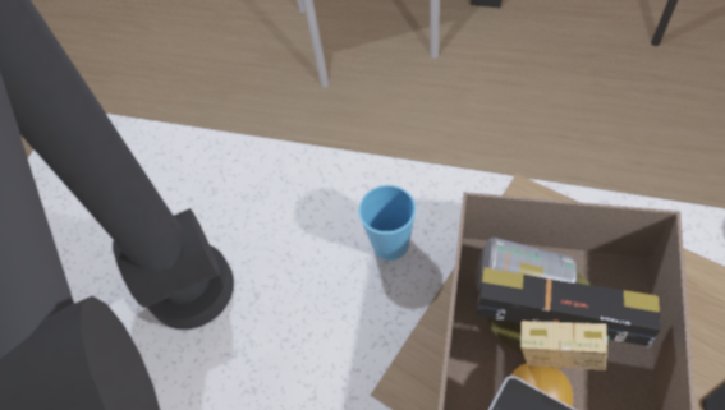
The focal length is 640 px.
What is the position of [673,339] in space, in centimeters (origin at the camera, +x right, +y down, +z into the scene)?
(36.0, 15.6, 75.6)

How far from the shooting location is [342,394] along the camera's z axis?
2.731ft

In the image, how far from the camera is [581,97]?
201.5 centimetres

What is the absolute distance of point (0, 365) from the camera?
30.0 cm

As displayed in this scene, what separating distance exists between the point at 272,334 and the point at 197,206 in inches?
10.30

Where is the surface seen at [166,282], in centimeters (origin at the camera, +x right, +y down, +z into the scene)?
(-25.4, 10.1, 80.7)

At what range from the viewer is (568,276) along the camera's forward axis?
80.8 centimetres

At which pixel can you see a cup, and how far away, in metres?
[386,217], 0.934 metres

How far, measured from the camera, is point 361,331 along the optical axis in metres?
0.88

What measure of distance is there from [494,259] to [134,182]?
1.446 ft

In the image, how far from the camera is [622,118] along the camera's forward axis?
1.96 m

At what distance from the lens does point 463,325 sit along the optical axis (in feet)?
2.84

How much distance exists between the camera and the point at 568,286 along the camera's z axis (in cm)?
76.5
